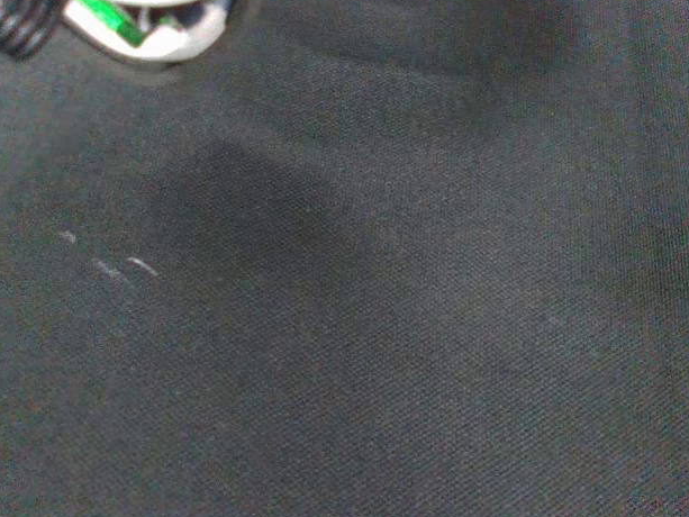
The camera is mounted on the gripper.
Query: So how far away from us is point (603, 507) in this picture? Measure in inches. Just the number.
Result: 5
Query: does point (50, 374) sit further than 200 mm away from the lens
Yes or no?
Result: No
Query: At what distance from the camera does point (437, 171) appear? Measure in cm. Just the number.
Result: 14
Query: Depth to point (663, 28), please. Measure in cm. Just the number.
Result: 16
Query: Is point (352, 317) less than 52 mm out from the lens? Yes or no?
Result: No
